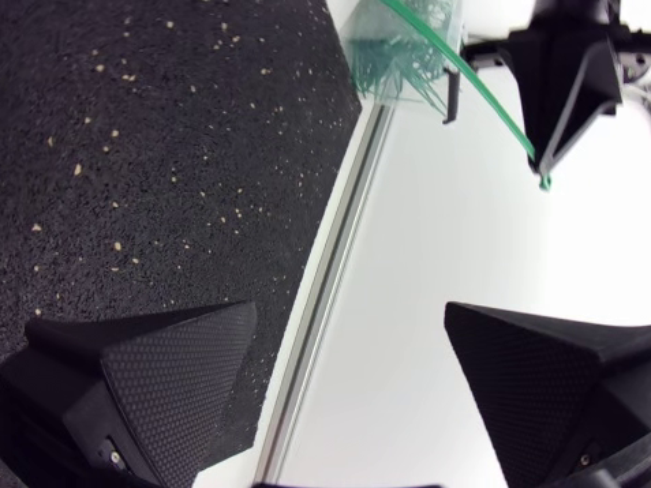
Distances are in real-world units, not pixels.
How far off is pixel column 389, row 273 from pixel column 269, row 475? Reply in plain English.

roughly 464 millimetres

How far off is pixel column 311, row 247 from pixel column 385, row 59? Reply in plain English.

roughly 300 millimetres

How far off is pixel column 243, row 423 from pixel column 365, row 386? Reply in plain English.

roughly 230 millimetres

What is the depth value of pixel column 389, row 273? Reply in plain English.

It's roughly 551 millimetres from the lens.

How much more distant from the viewpoint is pixel column 269, row 475 than pixel column 145, row 310? Reply in plain English.

Pixel column 269, row 475 is 264 millimetres farther back.

From where this photo was taken, how far away is pixel column 365, row 386? Reply in plain English.

It's about 511 millimetres away.

